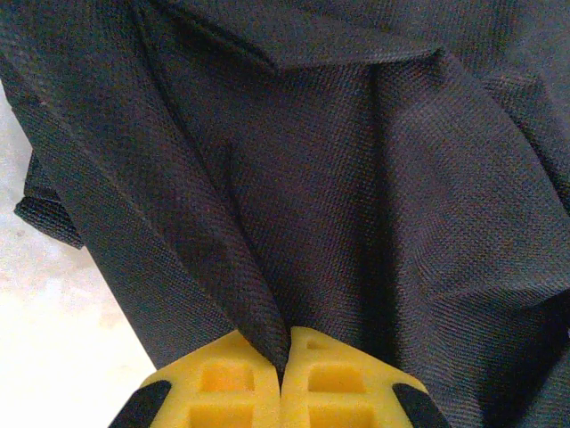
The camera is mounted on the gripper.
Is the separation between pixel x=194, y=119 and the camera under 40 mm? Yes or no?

No.

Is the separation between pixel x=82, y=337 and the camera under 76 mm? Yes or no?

No.

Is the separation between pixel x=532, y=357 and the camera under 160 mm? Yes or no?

Yes.

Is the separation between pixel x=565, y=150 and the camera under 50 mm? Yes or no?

No.

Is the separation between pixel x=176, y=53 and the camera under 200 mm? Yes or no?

Yes.

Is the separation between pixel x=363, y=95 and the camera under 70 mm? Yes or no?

No.

